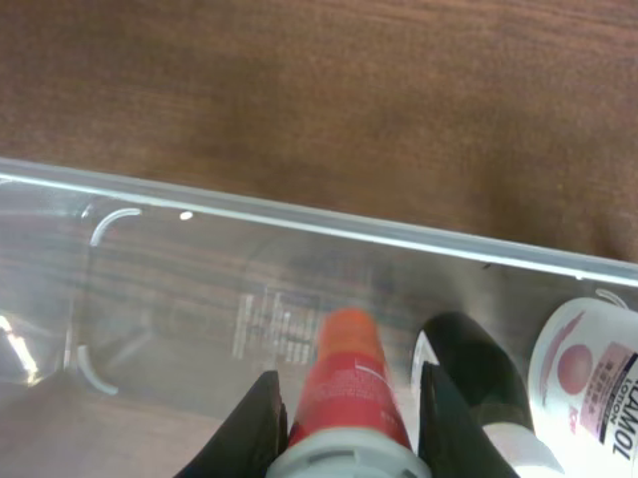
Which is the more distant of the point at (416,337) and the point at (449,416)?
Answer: Probably the point at (416,337).
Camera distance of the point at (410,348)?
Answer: I'd estimate 8.9 inches.
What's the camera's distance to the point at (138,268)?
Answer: About 9.0 inches.
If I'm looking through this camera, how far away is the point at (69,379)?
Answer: Maybe 9.3 inches.
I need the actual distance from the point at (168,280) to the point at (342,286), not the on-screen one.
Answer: I'd say 3.6 inches.
